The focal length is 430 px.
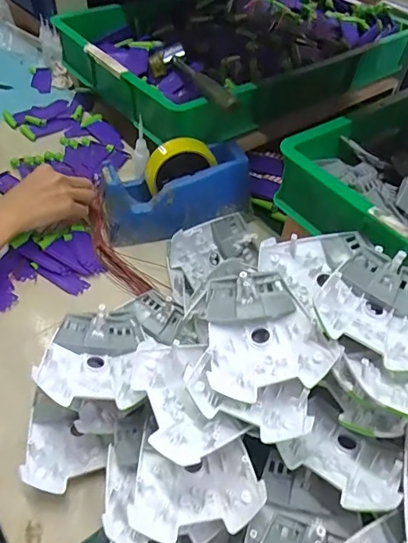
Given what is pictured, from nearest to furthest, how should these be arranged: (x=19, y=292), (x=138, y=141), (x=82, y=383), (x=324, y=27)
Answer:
(x=82, y=383), (x=19, y=292), (x=138, y=141), (x=324, y=27)

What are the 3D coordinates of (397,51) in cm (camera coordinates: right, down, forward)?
(34.9, -39.7, 79.0)

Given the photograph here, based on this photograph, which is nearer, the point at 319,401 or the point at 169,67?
the point at 319,401

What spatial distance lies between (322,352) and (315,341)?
0.039 ft

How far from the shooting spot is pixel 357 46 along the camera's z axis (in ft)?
2.384

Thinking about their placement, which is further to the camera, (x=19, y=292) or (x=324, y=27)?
(x=324, y=27)

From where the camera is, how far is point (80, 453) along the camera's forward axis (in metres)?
0.395

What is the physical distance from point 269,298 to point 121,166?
0.413 metres

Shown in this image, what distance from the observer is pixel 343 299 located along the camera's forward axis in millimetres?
366

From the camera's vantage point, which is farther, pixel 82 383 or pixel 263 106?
pixel 263 106

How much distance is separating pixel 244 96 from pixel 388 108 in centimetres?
18.8

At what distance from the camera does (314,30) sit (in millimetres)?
765

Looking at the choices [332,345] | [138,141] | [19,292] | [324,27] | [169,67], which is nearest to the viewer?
[332,345]

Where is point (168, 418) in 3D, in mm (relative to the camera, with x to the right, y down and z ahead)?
(-28, 116, 343)

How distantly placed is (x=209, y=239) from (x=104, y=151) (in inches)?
11.83

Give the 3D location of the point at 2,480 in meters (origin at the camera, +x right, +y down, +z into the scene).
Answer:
(-0.182, 0.189, 0.389)

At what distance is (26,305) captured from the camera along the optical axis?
0.509 m

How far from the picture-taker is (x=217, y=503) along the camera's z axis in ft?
1.095

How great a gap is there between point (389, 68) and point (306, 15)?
186 mm

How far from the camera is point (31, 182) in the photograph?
52.2 centimetres

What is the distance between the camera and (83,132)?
73.6 cm

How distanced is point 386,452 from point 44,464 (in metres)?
0.288

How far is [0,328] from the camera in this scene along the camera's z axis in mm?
484
